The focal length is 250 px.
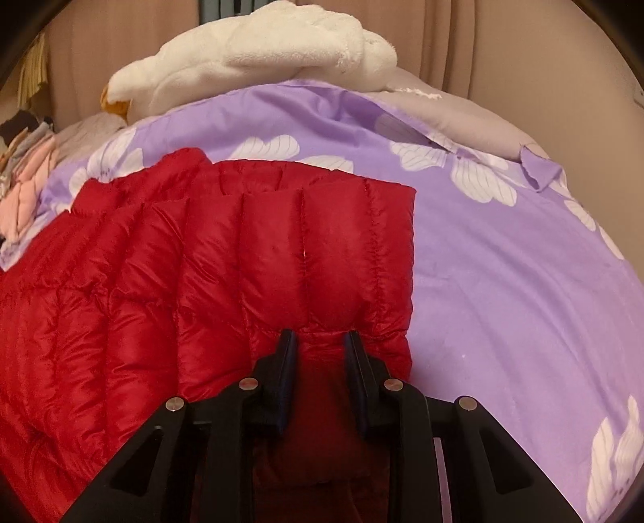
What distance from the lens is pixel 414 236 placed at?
0.162 metres

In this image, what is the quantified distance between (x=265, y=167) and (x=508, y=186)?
27.8cm

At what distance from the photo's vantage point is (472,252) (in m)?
0.153

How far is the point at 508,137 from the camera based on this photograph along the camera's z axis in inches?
11.05

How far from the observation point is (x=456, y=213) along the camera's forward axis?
0.607ft

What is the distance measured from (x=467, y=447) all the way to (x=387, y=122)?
0.324 m

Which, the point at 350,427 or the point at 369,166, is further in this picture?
the point at 369,166

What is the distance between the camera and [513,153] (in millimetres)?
281

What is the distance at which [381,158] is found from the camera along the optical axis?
25.1 cm

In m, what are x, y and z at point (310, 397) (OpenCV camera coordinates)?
(-0.004, 0.049, 0.091)

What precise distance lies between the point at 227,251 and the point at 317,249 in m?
0.046

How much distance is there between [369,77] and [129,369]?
1.488 feet

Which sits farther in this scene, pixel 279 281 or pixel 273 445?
pixel 279 281

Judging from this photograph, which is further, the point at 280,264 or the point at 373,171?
the point at 373,171

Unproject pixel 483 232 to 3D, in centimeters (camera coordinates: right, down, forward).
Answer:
(13.3, -3.6, 16.9)

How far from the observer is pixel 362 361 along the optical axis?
0.087 metres

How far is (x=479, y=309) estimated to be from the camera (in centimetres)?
12.3
